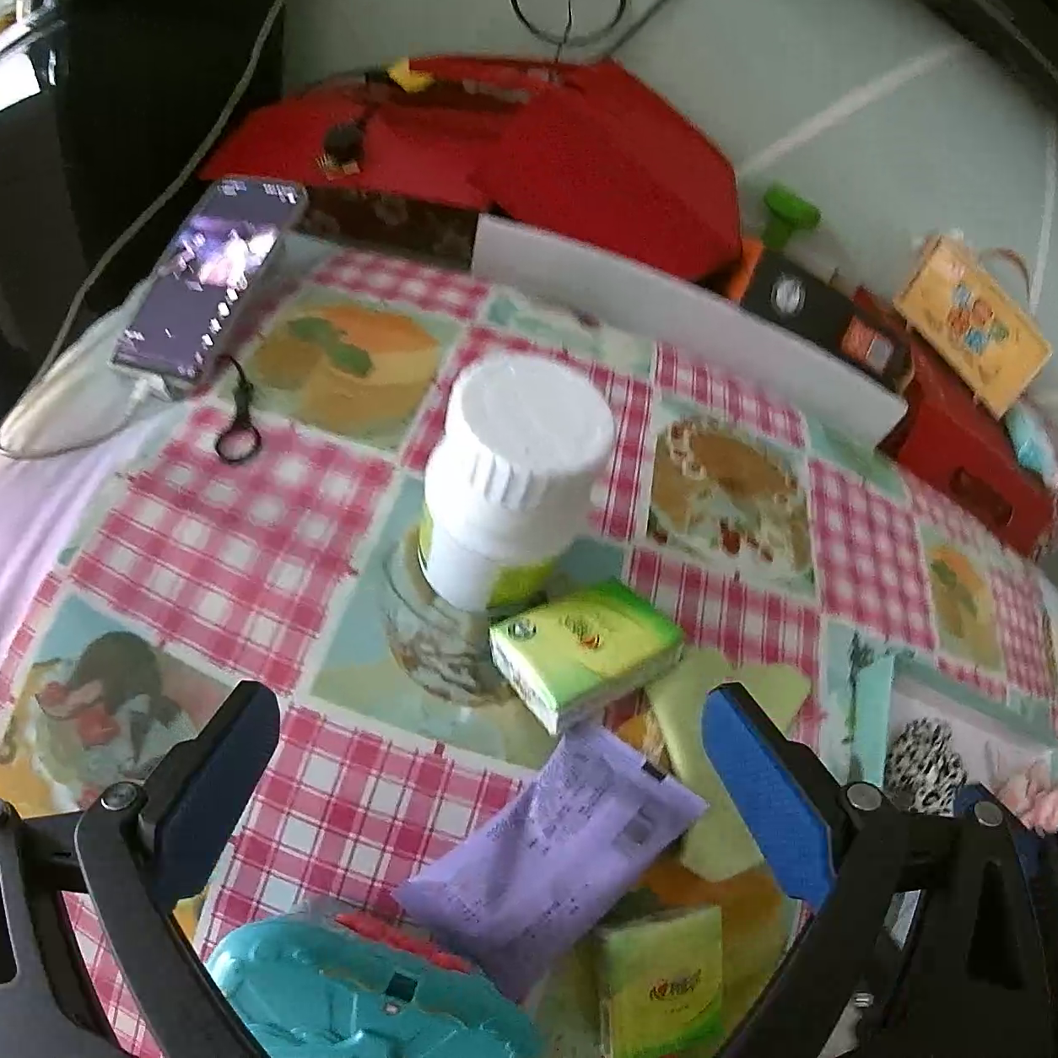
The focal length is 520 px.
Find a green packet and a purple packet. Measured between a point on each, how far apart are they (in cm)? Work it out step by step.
Green packet: at (585, 648), depth ≈ 18.9 cm
Purple packet: at (520, 892), depth ≈ 14.9 cm
Gap in the image plane ≈ 8.5 cm
Depth gap = 18.9 - 14.9 = 4.0 cm
Distance = √(gap in the image plane² + depth gap²) = √(8.5² + 4.0²) = 9.4 cm
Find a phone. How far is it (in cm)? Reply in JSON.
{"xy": [210, 275], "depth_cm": 25.7}
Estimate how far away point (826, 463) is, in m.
0.312
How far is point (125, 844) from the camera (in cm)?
5.3
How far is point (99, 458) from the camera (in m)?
0.220
